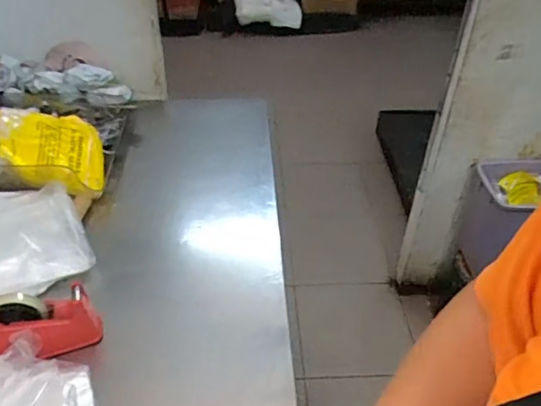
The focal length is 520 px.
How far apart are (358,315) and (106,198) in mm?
1164

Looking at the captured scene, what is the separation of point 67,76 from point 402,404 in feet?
3.576

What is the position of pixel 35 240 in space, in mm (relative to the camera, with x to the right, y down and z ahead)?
(-401, 65, 894)

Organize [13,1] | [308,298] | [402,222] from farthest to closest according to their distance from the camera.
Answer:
1. [402,222]
2. [308,298]
3. [13,1]

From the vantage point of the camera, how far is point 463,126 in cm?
148.1

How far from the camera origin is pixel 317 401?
1.631 meters

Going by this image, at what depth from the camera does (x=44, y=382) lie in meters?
0.726

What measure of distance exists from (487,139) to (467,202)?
8.06 inches

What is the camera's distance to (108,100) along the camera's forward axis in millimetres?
1267

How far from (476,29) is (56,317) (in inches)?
44.79

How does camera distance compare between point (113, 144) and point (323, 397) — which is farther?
point (323, 397)

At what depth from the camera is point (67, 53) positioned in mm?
1302

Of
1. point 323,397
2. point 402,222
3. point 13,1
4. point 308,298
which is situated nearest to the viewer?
point 13,1

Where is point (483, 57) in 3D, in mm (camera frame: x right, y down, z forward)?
(545, -371, 1339)

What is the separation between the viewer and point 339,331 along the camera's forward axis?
195.4 centimetres

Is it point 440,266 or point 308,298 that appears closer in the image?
point 440,266

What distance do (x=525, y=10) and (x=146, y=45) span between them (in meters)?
0.923

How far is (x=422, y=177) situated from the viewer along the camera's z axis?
5.303 ft

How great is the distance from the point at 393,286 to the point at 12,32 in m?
1.448

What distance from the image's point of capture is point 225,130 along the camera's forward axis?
1.326 meters

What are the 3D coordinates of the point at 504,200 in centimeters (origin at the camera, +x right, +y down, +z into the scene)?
(64.6, -0.6, 144.3)

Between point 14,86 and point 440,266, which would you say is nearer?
point 14,86

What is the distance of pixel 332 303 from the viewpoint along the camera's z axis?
6.421 feet
